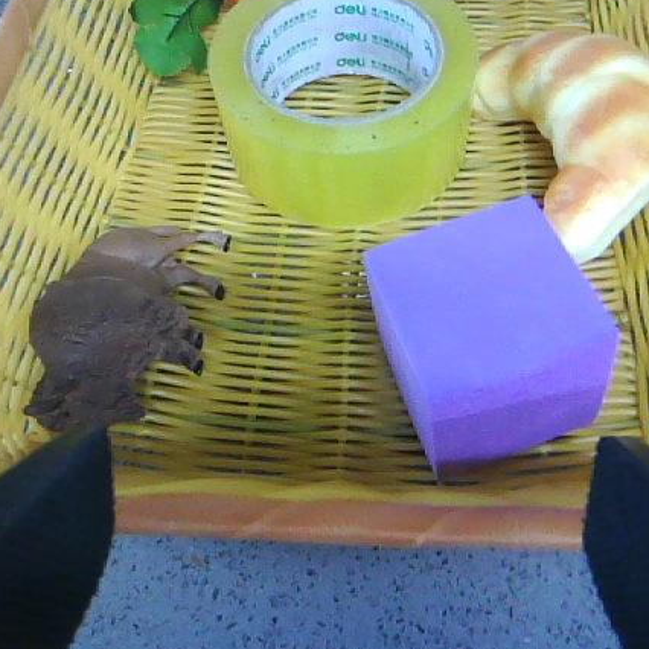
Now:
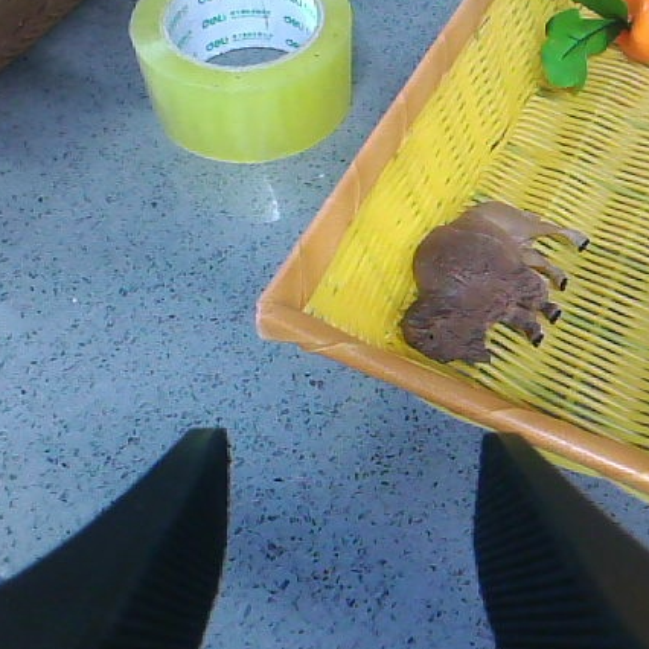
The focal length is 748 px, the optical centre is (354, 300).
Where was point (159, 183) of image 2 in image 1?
out of view
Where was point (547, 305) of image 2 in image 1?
[187, 331]
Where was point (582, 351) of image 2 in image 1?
[257, 357]
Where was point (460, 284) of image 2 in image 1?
[80, 345]
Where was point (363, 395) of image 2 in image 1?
hidden
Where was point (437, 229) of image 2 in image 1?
[51, 285]
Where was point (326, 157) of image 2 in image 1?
out of view
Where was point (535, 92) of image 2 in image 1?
[157, 83]
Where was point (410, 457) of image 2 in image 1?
hidden
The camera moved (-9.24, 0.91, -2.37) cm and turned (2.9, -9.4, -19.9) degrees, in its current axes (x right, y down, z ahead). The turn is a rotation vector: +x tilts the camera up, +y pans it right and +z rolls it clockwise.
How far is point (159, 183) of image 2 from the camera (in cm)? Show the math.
In image 1: out of view, so can't triangulate
Depth ≈ 37.7 cm
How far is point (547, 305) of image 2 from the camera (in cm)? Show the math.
In image 1: (187, 331)
Lens distortion: small
With the camera's turn undone = (187, 331) rotated by (-2.9, 9.4, 19.9) degrees = (303, 331)
Parallax in x = 303 - 547 = -244 px
Pixels from centre = 303 - 354 = -51 px
Depth = (focal length × move right - pixels from centre × move ahead) / parallax = (748 × (-9.24) - (-51) × (-2.37)) / (-244) = (-6911.52 - 120.87) / (-244) = -7032.39 / (-244) = 28.8 cm
